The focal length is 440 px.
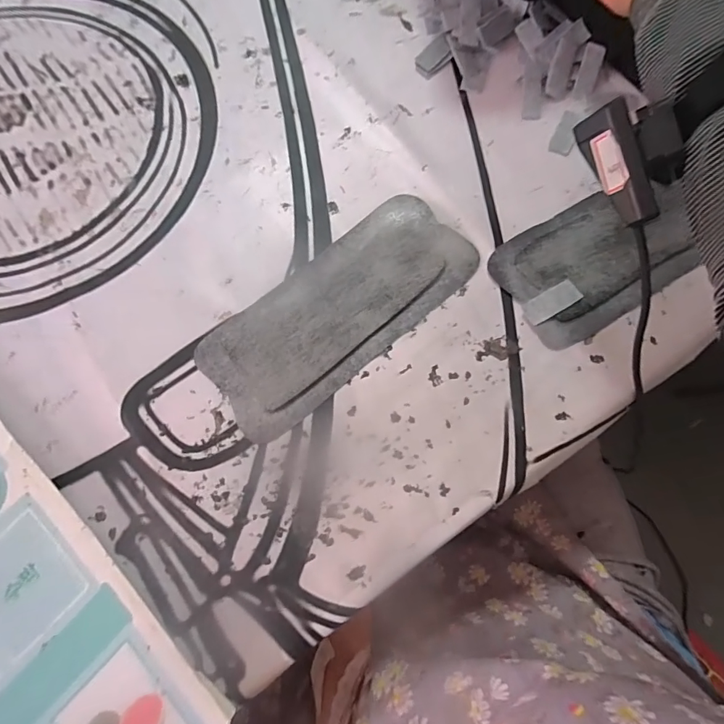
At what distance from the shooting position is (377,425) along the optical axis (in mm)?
324

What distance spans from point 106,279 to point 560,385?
0.368 meters

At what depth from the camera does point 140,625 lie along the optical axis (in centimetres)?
27.3

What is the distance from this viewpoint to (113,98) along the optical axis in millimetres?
407

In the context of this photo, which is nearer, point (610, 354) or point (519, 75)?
point (610, 354)

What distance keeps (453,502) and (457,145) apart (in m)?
0.307

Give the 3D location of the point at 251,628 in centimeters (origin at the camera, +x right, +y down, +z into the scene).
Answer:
(-7.2, 17.4, 28.5)

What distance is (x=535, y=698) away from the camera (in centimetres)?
24.4

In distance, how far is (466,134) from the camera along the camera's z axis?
398 mm

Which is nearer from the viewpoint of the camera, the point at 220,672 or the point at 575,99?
the point at 220,672

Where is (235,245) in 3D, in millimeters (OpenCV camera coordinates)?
(-107, -98, 368)

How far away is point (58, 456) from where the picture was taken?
1.035 ft

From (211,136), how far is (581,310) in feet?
1.159

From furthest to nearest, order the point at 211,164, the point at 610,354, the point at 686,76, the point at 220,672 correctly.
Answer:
the point at 211,164 > the point at 610,354 > the point at 220,672 > the point at 686,76

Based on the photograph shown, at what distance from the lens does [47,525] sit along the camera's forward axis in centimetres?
29.3

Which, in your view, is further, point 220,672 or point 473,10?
point 473,10

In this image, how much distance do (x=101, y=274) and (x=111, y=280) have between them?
10 mm

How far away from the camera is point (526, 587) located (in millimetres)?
411

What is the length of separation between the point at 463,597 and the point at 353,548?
0.547 ft

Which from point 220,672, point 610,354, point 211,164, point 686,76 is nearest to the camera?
point 686,76

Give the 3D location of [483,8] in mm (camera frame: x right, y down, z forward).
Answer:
(115, -335, 415)

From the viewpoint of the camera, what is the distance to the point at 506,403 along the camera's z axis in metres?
0.328

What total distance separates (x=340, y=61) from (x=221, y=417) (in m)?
0.352
